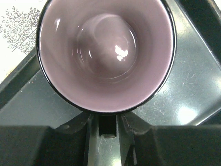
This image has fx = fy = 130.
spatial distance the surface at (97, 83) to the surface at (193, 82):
13.4 centimeters
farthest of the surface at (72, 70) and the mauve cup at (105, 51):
the mauve cup at (105, 51)
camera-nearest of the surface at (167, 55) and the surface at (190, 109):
the surface at (167, 55)
